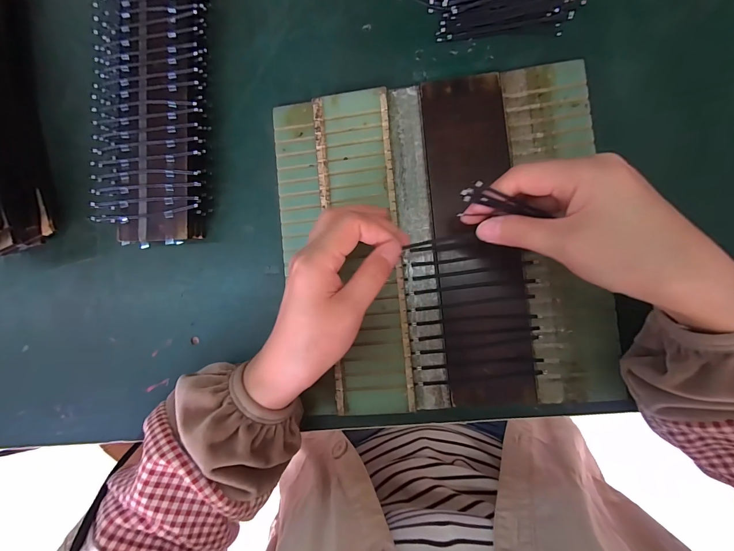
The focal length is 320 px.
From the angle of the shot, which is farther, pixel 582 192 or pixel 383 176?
pixel 383 176

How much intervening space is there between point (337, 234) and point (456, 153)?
0.139m

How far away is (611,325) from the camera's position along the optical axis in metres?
0.253

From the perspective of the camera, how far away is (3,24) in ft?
1.008

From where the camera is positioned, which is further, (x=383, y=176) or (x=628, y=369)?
(x=383, y=176)

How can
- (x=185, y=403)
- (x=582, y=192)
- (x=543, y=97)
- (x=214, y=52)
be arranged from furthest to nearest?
1. (x=214, y=52)
2. (x=543, y=97)
3. (x=185, y=403)
4. (x=582, y=192)

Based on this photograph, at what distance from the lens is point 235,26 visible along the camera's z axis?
0.978 ft

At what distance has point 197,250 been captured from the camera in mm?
296

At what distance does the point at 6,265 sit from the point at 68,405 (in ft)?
0.503

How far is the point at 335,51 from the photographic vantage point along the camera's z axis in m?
0.289

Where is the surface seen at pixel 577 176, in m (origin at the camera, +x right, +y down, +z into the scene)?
(0.111, -0.052, 0.171)

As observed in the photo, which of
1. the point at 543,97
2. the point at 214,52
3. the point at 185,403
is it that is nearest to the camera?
the point at 185,403

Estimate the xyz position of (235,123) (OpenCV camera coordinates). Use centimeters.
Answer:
(-11.8, -13.7, 29.2)

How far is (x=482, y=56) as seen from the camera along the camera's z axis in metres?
0.275

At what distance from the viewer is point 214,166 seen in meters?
0.296

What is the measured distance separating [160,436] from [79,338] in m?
0.168

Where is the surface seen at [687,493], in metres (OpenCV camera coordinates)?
(0.454, 0.308, 0.459)

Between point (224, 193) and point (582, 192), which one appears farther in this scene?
point (224, 193)

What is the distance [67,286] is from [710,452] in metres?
0.535

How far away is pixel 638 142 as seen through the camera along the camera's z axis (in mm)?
256

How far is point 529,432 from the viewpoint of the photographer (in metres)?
0.339

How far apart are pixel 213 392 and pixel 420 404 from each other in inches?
6.11

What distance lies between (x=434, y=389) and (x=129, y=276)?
0.972ft
